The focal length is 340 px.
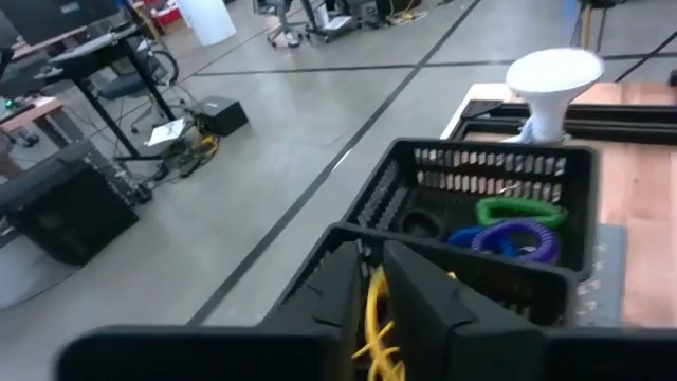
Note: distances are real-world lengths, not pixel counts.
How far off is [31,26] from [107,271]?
1.63 m

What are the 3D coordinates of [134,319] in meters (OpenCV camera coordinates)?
(-1.029, 0.622, 1.688)

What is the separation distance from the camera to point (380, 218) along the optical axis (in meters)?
0.30

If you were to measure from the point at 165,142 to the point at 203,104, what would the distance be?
546mm

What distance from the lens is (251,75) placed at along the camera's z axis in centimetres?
417.8

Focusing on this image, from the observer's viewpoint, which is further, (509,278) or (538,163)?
(538,163)

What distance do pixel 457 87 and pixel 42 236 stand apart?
2850 millimetres

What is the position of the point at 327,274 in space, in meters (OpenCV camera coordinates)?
(-0.003, 0.019, 0.079)

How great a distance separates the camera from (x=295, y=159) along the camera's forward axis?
2.43m

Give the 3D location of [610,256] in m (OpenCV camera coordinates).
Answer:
(0.183, 0.043, 0.230)

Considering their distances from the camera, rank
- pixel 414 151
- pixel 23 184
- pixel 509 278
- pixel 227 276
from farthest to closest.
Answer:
pixel 23 184 → pixel 227 276 → pixel 414 151 → pixel 509 278

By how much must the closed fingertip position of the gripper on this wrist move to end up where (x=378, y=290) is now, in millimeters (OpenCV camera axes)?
(15, 48, 131)

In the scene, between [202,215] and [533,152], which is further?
[202,215]

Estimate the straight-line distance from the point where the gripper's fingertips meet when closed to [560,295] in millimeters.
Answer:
128

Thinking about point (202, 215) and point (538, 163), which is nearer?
point (538, 163)

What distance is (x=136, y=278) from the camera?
191.7 centimetres

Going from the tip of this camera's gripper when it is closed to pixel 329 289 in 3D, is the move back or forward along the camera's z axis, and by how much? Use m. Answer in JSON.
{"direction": "back", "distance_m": 0.038}

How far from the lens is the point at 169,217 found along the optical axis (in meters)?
2.31

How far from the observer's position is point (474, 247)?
0.24 m

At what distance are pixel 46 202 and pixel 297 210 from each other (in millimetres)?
1412

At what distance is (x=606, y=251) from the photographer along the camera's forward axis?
0.23 m

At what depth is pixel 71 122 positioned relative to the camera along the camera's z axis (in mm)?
2359

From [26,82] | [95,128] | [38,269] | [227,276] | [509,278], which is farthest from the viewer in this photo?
[95,128]

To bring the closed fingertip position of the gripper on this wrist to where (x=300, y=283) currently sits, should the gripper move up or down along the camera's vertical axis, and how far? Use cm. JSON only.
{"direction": "down", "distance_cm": 4.0}

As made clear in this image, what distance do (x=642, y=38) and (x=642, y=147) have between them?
2.69m

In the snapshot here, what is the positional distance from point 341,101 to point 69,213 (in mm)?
2077

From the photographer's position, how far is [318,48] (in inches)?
167.78
